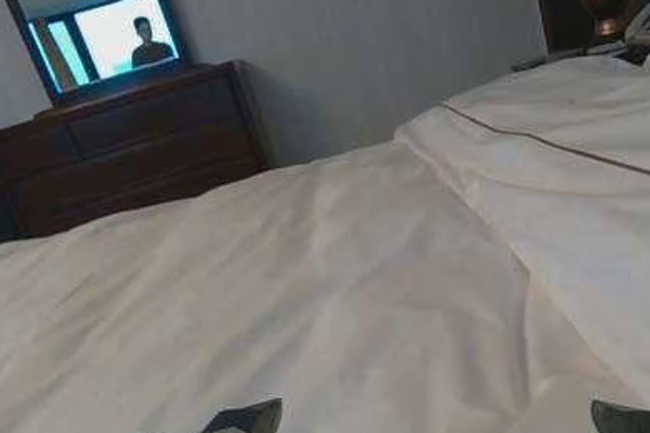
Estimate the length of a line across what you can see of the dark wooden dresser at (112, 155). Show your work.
Physical size ≈ 114.9 cm
Edge pixels: (0, 190), (255, 112)
Apparent size = √((255 − 0)² + (190 − 112)²) = 267 px
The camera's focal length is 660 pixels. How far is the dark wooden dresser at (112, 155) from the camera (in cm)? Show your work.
Depth = focal length × physical size ÷ apparent size = 660 × 114.9 ÷ 267 = 284.0 cm
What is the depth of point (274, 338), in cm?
64.9
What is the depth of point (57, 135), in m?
2.78
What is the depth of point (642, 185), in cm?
55.7
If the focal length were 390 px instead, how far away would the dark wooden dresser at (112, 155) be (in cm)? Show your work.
Depth = focal length × physical size ÷ apparent size = 390 × 114.9 ÷ 267 = 167.8 cm
